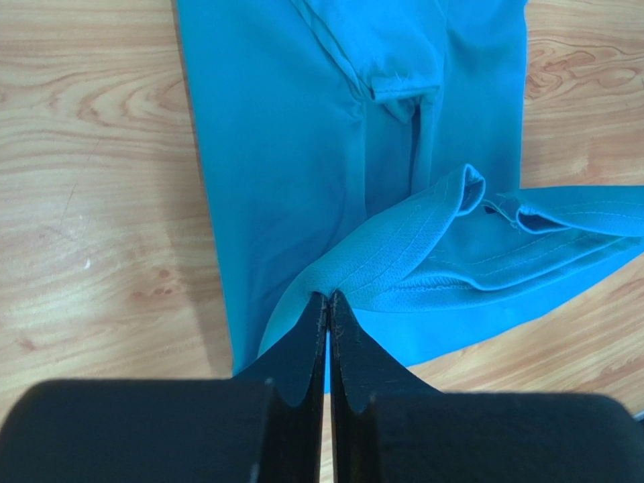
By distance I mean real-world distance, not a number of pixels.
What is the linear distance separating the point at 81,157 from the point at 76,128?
0.014 m

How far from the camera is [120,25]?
0.716 ft

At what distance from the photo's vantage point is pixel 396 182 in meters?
0.289

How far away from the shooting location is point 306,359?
87 mm

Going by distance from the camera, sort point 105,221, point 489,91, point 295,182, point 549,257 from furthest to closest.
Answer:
point 489,91 → point 295,182 → point 105,221 → point 549,257

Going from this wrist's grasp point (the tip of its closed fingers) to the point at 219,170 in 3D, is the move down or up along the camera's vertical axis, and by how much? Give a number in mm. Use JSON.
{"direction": "up", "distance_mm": 60}

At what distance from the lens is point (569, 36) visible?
323 mm

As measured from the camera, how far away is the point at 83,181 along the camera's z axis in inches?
8.95

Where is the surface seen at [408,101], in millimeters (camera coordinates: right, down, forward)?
(55, -89, 276)

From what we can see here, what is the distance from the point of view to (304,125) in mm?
258

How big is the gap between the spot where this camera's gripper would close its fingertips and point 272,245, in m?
0.122

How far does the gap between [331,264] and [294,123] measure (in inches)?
5.24

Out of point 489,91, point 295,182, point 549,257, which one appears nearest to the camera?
point 549,257

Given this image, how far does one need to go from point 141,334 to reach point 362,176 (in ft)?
0.537

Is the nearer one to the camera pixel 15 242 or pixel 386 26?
pixel 15 242

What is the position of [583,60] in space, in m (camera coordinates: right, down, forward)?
(0.204, -0.141, 0.333)

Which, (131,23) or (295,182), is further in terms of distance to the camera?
(295,182)

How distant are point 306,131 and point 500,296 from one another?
0.464ft

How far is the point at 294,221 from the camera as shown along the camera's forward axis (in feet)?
0.876

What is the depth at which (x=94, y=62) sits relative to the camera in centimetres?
21.8

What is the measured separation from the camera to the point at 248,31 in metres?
0.236

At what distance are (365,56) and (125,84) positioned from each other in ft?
0.434

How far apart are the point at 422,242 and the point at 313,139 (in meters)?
0.123

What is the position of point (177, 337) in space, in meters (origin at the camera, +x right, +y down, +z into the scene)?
(-0.087, 0.058, 0.263)

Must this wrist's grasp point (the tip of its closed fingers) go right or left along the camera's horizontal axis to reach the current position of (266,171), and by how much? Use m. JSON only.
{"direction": "left", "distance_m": 0.034}

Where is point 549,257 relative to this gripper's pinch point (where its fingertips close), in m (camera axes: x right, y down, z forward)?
(0.110, -0.012, 0.064)
